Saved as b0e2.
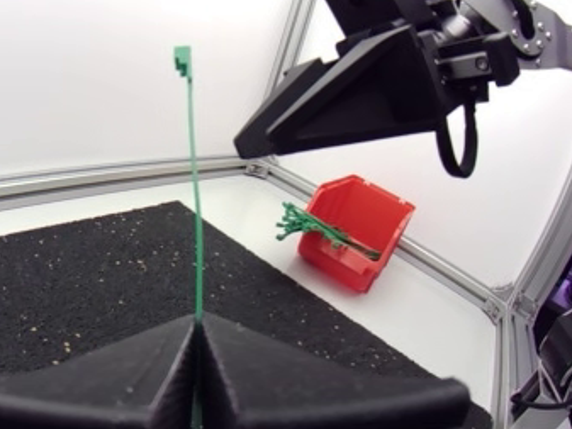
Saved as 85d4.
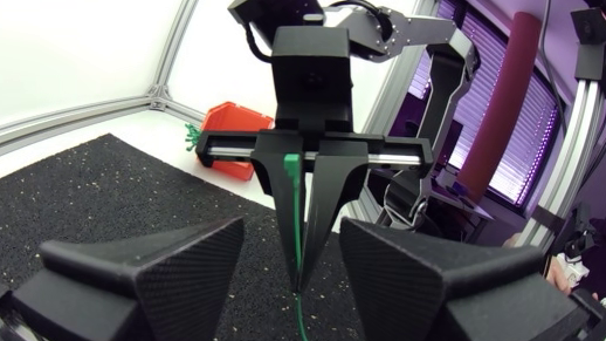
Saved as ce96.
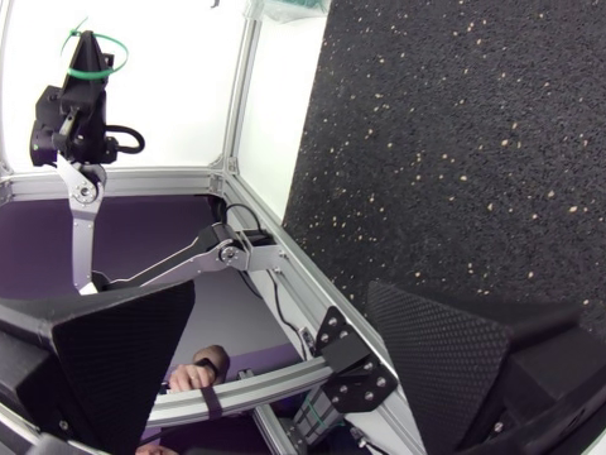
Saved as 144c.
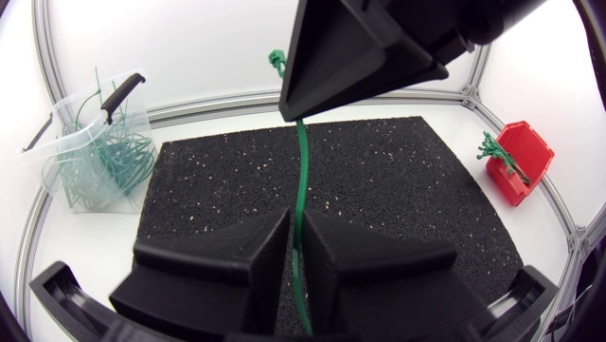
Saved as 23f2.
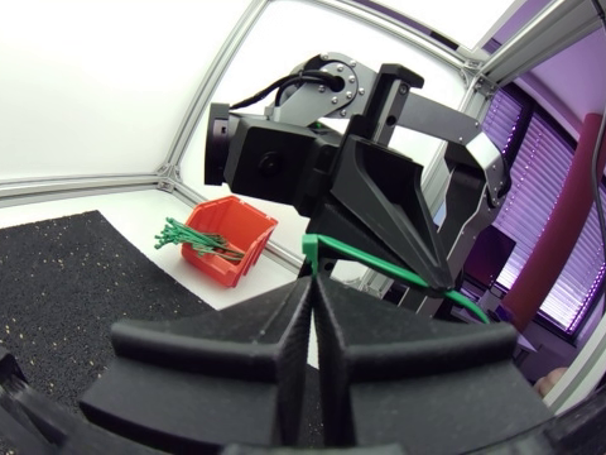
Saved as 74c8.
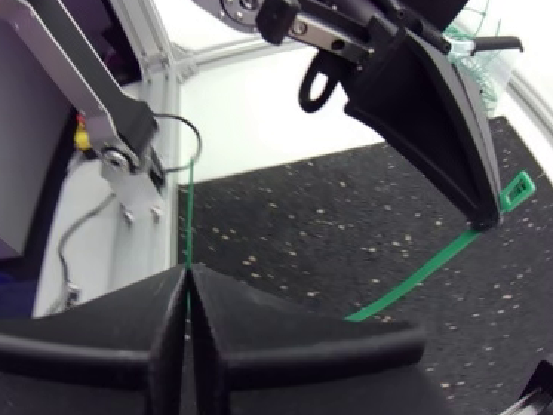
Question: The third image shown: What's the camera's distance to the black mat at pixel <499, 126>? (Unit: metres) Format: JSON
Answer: {"result_m": 0.214}

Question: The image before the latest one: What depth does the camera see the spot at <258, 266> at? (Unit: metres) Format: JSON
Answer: {"result_m": 0.740}

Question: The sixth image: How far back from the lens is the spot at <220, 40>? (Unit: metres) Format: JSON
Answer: {"result_m": 0.699}

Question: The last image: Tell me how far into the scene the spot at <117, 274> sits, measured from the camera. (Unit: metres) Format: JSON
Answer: {"result_m": 0.382}

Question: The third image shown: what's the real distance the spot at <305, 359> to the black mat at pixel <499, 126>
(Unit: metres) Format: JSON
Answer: {"result_m": 0.516}

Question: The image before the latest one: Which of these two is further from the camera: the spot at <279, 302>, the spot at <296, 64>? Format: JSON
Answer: {"result": "spot at <296, 64>"}

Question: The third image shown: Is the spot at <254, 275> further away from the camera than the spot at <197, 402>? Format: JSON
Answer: {"result": true}

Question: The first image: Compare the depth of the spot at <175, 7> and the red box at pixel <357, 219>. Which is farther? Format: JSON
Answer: {"result": "red box at pixel <357, 219>"}

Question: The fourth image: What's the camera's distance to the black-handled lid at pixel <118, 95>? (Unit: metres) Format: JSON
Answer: {"result_m": 0.195}

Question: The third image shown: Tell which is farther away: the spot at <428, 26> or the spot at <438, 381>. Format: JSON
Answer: {"result": "spot at <428, 26>"}

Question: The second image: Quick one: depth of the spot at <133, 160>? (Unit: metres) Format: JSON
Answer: {"result_m": 0.425}

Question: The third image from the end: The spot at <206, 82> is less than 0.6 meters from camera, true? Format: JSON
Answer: {"result": true}

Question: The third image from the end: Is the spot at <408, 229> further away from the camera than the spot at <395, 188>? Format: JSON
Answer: {"result": false}

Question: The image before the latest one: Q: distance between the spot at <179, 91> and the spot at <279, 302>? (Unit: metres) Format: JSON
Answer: {"result_m": 0.846}

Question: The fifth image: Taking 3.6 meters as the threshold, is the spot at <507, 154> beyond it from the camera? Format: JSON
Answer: {"result": false}

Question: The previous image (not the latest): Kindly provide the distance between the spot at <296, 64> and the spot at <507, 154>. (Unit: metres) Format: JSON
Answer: {"result_m": 2.355}

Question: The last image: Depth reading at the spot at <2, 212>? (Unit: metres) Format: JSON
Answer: {"result_m": 1.174}

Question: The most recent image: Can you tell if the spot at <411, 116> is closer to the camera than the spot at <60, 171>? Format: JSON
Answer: {"result": true}

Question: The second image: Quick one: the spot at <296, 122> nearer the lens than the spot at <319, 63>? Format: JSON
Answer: {"result": false}

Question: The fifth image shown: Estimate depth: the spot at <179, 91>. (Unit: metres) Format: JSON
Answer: {"result_m": 0.718}

